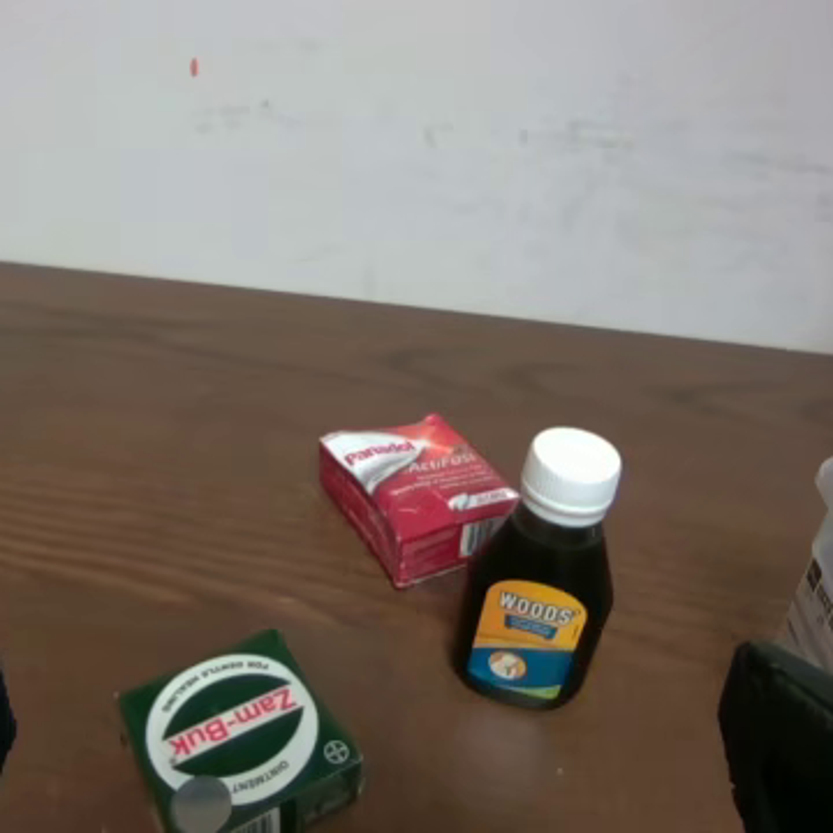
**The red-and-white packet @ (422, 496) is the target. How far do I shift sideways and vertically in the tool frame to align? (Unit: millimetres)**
right 34 millimetres; down 111 millimetres

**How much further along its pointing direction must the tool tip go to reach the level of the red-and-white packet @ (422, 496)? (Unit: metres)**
0.221 metres

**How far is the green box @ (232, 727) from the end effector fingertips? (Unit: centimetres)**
16.9 centimetres

